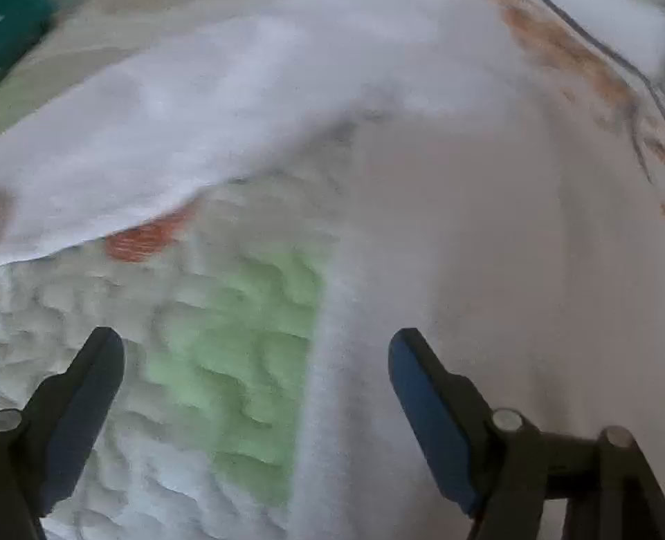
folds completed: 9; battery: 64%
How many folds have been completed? 9 folds have been completed.
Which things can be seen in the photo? White fabric, a quilted cover with coloured patches, a dark thin cord or line, a bit of something teal, and two gripper fingers.
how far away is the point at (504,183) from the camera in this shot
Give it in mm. 194 millimeters.
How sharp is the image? Rather soft and slightly blurry
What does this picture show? A gripper's two dark fingers are held over white fabric lying on a quilted, patterned surface.
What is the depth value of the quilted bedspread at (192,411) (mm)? 143 millimeters.
